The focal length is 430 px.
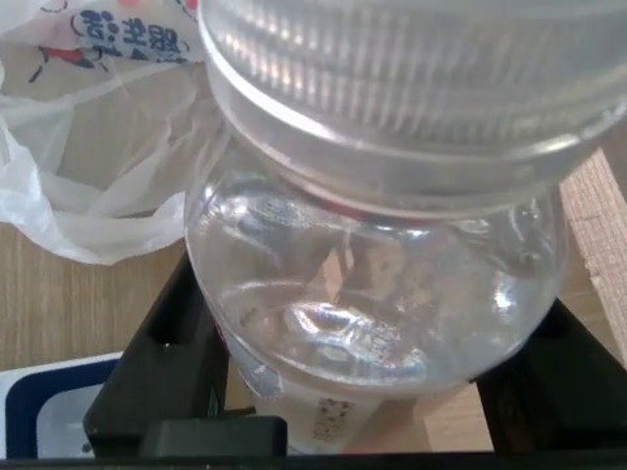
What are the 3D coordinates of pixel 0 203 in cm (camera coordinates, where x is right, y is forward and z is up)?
(-14.9, 19.9, 1.5)

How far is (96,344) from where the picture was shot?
28.8 cm

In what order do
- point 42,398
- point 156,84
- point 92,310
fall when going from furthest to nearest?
point 156,84, point 92,310, point 42,398

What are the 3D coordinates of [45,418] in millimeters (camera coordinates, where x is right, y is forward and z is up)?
(-138, 215, -95)

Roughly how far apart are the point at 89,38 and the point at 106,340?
0.806 feet

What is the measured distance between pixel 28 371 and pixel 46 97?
20.6 cm

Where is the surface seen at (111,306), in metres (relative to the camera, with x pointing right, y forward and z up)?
(-0.146, 0.305, -0.052)

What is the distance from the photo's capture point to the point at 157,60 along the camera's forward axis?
15.99 inches

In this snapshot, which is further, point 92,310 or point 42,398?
point 92,310

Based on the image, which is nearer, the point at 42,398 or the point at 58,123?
the point at 42,398

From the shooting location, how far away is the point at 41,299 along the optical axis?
0.906 feet

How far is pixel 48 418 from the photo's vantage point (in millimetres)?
216

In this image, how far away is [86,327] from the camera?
28.9cm

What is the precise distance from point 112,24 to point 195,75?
85 mm

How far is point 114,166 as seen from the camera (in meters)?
0.329

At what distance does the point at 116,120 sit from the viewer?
0.348m

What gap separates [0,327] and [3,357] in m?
0.018

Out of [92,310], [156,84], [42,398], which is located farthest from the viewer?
[156,84]

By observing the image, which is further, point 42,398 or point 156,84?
point 156,84

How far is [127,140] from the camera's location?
34.7 cm

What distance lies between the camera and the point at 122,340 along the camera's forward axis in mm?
302

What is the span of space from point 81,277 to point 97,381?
0.308 feet
